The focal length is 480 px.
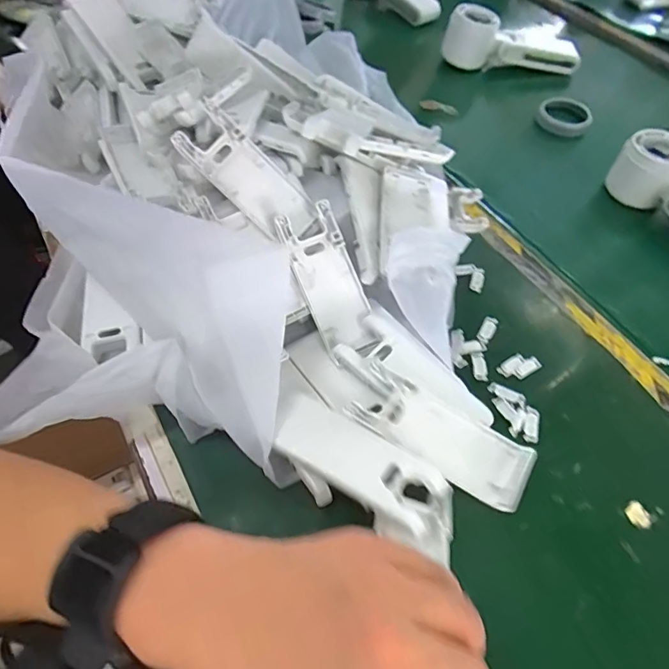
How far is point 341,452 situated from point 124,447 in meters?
0.141

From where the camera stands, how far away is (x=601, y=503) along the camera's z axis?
0.958 feet

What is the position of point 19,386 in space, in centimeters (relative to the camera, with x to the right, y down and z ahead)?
(-17.7, 2.9, 26.8)

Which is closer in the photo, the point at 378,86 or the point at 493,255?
the point at 493,255

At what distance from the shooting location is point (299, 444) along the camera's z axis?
0.863ft

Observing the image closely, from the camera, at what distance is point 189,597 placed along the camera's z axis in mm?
187

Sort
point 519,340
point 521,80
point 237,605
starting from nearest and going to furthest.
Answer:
1. point 237,605
2. point 519,340
3. point 521,80

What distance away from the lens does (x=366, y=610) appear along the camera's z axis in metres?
0.162

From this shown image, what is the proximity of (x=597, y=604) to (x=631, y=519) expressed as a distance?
0.191ft

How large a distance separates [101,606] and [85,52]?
47.0cm

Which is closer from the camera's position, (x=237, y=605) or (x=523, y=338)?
(x=237, y=605)

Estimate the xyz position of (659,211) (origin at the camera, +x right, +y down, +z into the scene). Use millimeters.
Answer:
(323, -122, 476)

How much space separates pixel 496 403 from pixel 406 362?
0.070 meters

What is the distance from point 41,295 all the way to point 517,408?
33.4 centimetres

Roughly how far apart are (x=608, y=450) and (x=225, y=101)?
0.366 metres

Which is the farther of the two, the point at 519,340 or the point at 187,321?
the point at 519,340

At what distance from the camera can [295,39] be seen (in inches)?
18.70

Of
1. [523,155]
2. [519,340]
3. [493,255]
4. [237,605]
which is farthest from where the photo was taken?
[523,155]

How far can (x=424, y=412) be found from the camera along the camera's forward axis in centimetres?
28.6

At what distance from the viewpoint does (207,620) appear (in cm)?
18.5

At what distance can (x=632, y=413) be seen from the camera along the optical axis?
1.083 ft

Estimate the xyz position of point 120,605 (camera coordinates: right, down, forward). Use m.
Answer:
(-0.081, 0.103, 0.182)

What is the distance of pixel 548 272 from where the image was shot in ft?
1.336
